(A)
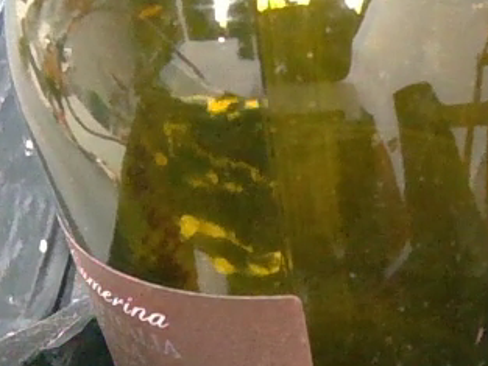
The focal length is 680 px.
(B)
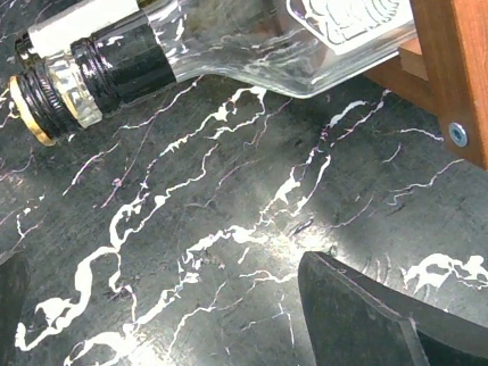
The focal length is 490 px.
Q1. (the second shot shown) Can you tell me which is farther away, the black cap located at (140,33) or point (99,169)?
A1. Point (99,169).

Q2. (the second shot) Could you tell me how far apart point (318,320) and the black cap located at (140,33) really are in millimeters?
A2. Approx. 106 mm.

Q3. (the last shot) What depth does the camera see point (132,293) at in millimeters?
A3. Approx. 299 mm.

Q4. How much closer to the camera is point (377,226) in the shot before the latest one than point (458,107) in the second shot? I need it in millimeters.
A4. 73 mm.

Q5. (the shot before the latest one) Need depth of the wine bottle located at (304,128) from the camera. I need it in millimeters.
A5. Approx. 67 mm.

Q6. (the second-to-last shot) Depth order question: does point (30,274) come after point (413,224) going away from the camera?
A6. Yes.

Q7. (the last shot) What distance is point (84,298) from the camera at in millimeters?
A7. Approx. 300 mm.

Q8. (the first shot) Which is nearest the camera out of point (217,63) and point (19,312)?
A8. Point (217,63).

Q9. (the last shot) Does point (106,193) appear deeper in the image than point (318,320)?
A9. Yes.

